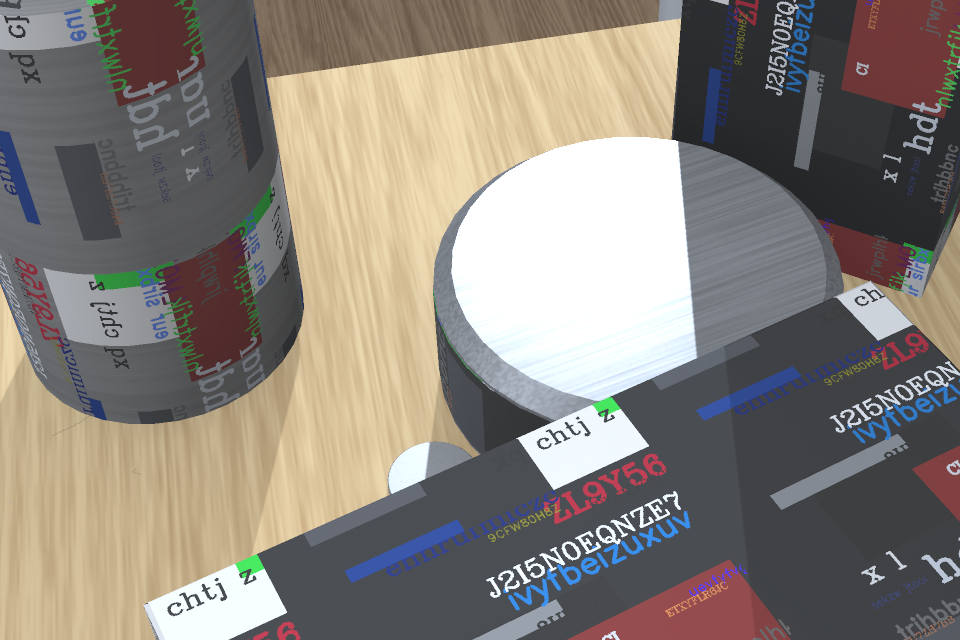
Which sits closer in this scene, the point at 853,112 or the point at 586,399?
the point at 586,399

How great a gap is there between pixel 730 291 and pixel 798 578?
97 mm

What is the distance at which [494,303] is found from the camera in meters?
0.311

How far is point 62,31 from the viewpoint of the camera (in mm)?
254

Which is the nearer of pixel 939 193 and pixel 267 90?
pixel 267 90

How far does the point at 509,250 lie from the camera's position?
0.321 metres

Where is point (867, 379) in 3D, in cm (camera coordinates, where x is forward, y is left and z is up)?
(24.9, -6.3, -1.0)

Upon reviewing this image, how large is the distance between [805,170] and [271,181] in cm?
12.0

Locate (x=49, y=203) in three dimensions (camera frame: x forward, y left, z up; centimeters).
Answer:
(28.3, 7.9, 2.1)

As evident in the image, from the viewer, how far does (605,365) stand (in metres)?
0.299

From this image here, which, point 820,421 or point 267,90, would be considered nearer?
point 820,421

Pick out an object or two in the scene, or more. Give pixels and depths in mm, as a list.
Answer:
- can (612,276): 315 mm

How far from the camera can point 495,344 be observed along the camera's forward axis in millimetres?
304

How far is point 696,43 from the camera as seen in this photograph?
0.335 metres

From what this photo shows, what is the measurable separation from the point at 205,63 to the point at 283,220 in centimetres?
5.6

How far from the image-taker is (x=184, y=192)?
0.288 m

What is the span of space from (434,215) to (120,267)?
0.103 meters

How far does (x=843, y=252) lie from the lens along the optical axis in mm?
356
